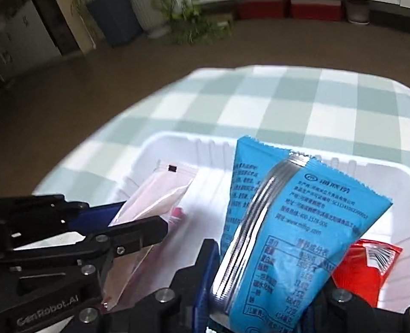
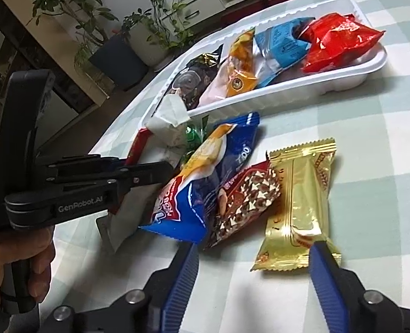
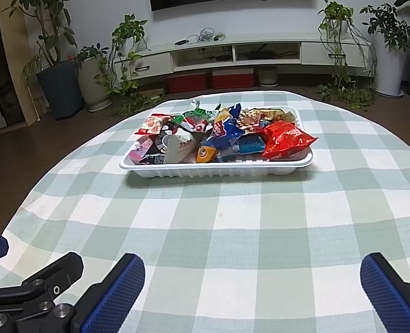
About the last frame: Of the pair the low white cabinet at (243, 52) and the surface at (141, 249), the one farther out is the low white cabinet at (243, 52).
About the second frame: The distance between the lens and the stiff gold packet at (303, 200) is 12.9 centimetres.
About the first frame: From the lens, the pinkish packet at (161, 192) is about 16.8 centimetres away.
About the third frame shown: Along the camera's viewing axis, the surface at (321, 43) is 152.7 centimetres out.
